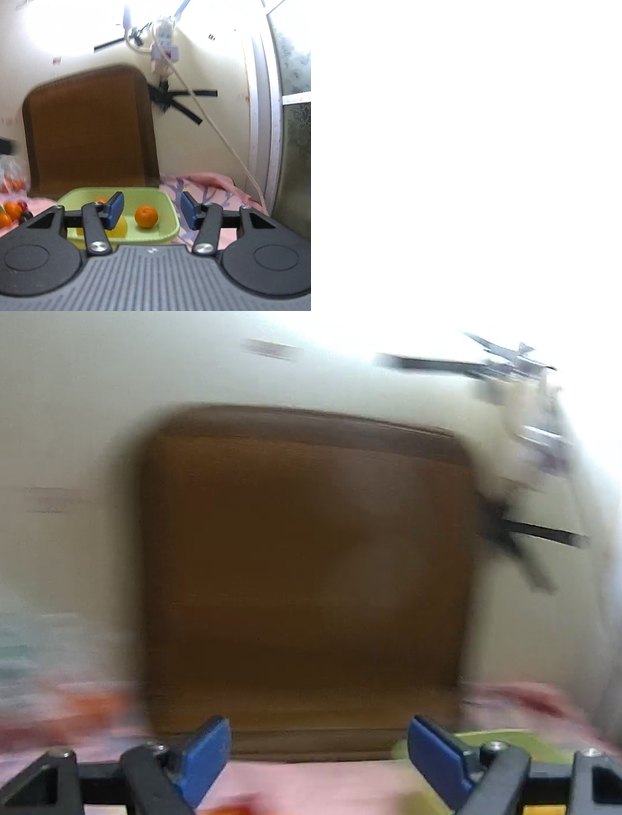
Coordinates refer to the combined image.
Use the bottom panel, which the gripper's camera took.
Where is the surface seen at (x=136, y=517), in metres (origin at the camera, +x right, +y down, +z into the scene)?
(-0.168, -0.047, 0.395)

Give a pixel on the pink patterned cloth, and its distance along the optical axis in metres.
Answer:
(332,782), 0.348 metres

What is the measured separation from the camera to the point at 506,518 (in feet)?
1.627

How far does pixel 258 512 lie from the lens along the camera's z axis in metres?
0.416

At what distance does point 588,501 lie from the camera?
53.8cm

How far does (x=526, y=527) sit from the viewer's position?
510 mm

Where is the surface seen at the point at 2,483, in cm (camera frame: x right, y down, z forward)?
(-31.6, -9.4, 35.8)

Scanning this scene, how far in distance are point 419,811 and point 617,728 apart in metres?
0.481

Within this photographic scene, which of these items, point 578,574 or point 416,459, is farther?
point 578,574

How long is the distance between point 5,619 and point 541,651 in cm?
68.6

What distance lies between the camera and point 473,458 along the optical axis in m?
0.464

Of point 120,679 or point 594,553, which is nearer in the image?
point 120,679

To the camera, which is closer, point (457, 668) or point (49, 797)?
point (49, 797)

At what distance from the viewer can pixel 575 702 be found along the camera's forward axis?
60.6cm

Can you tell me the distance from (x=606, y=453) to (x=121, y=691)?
729 millimetres

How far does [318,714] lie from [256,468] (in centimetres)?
26.6

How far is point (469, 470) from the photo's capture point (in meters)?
0.461

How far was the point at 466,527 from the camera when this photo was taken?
47.1cm
